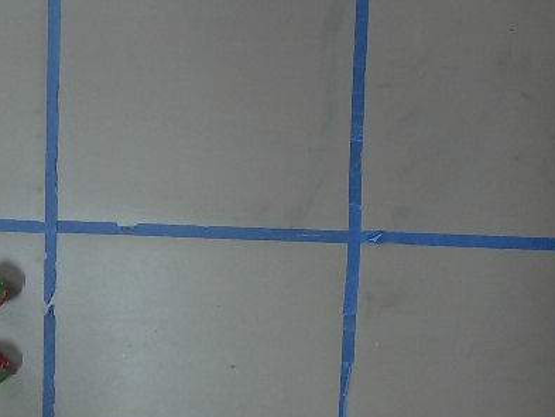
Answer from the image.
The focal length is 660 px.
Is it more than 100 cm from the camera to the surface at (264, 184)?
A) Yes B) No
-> B
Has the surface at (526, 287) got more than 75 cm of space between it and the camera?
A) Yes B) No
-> B
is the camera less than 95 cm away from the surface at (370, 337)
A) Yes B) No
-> A
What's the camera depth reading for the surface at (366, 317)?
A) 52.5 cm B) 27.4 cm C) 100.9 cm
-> A
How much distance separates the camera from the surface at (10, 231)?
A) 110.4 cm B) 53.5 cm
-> B
